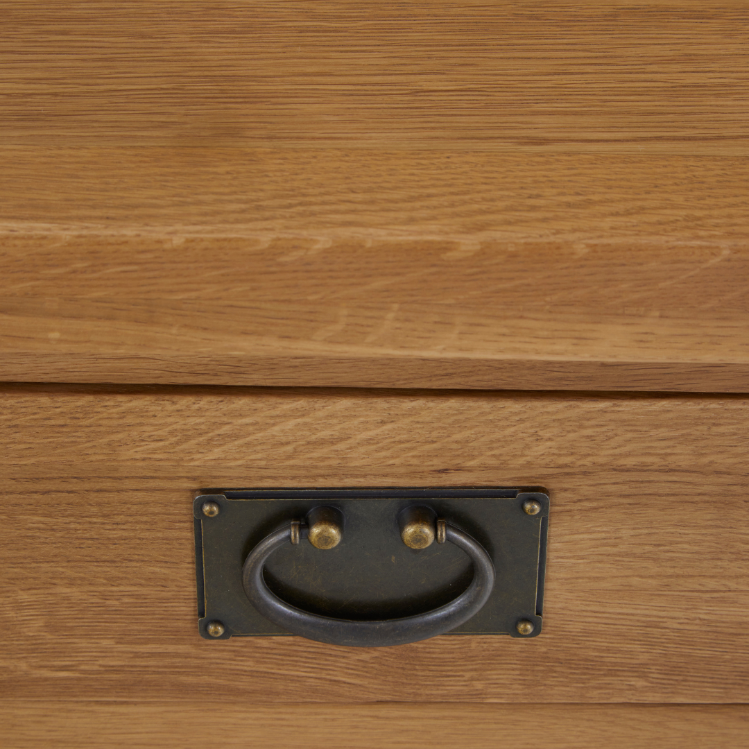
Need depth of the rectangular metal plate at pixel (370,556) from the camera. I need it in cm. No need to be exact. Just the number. 28
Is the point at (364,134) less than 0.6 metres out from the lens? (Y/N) Y.
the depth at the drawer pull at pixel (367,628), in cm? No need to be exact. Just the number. 27
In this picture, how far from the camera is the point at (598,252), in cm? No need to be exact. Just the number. 24
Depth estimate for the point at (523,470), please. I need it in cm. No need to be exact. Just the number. 27
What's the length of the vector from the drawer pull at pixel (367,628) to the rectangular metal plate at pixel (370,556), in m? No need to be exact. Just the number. 0.02
